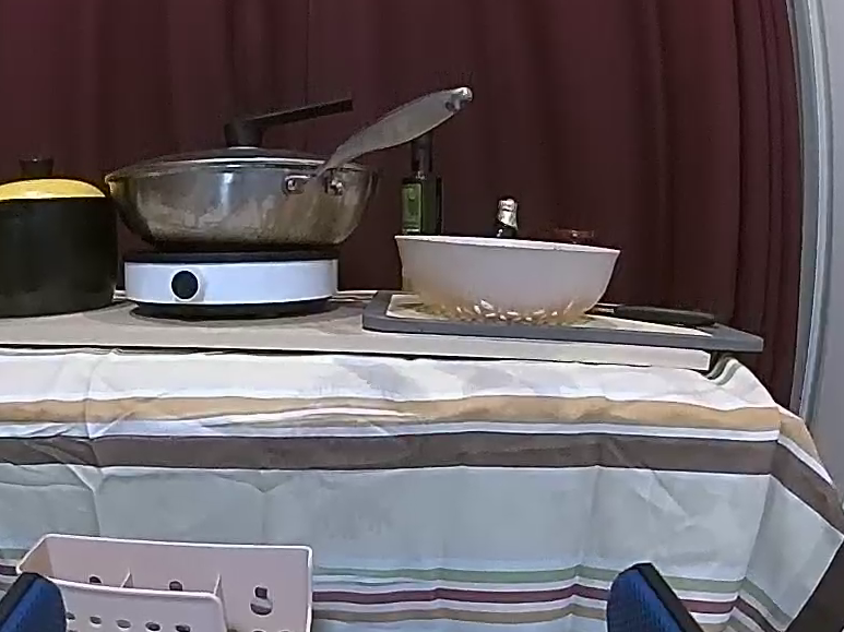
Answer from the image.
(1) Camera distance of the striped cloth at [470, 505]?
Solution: 55.4 centimeters.
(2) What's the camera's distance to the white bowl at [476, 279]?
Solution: 60.3 centimeters.
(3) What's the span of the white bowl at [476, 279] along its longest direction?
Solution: 20.9 centimeters.
